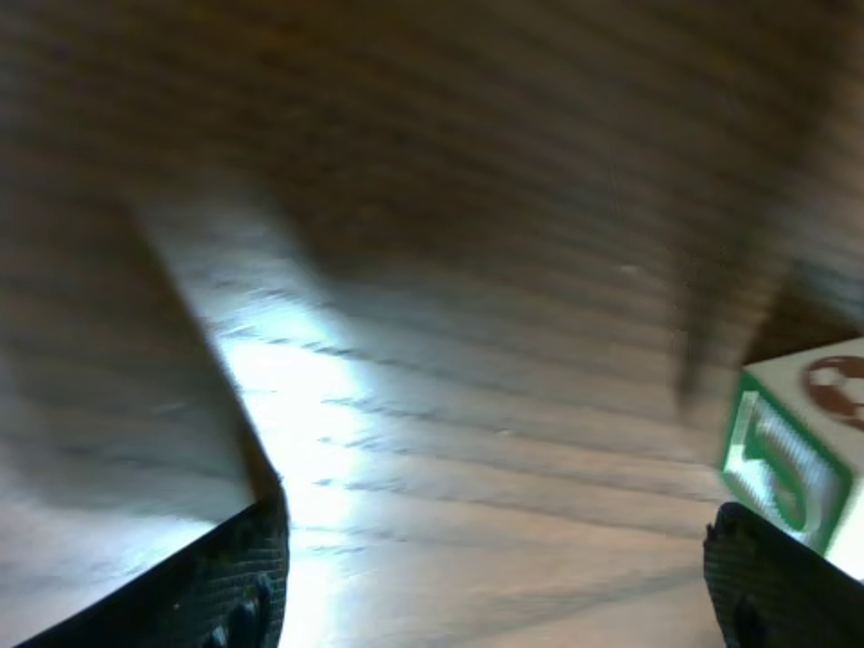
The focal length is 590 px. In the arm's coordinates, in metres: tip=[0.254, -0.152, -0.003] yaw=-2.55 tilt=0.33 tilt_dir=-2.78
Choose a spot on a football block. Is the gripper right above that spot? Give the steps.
Football block: pixel (863, 458)
Going straight down, the gripper lands at: (474, 485)
Offset right in the picture ≈ 0.052 m
Offset up in the picture ≈ 0.017 m
Picture right, in the arm's axes = (cos(yaw), sin(yaw)) = (cos(-2.55), sin(-2.55)) = (-0.830, -0.558)
Picture up, in the arm's axes = (-sin(yaw), cos(yaw)) = (0.558, -0.830)
Move = offset right × picture right + offset up × picture up = 0.052 × (-0.830, -0.558) + 0.017 × (0.558, -0.830) = (-0.034, -0.043) m
New position = tip + move = (0.254, -0.152) + (-0.034, -0.043) = (0.220, -0.195) m
Distance to move = √((-0.034)² + (-0.043)²) = 0.055 m
Lined up (within 0.02 m)? 0.055 ≥ 0.02, so no
